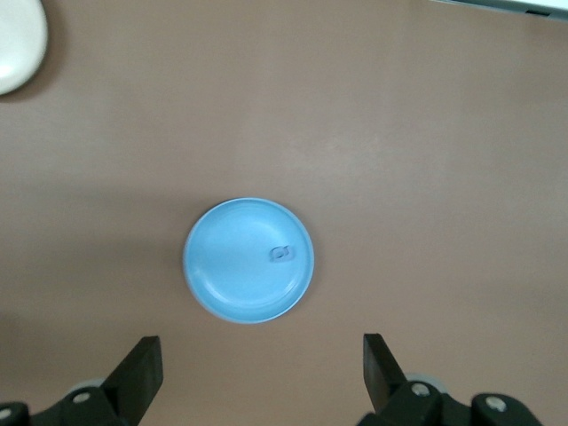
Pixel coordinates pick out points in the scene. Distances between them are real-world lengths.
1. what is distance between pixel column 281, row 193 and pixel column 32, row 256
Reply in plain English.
About 0.407 m apart.
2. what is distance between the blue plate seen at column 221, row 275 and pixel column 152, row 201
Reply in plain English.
About 0.160 m apart.
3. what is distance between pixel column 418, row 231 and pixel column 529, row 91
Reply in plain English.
About 0.283 m apart.
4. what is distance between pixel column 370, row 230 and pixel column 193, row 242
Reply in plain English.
About 0.281 m apart.
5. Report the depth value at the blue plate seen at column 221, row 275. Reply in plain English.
Maybe 0.546 m.
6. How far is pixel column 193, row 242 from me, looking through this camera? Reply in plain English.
Roughly 0.527 m.
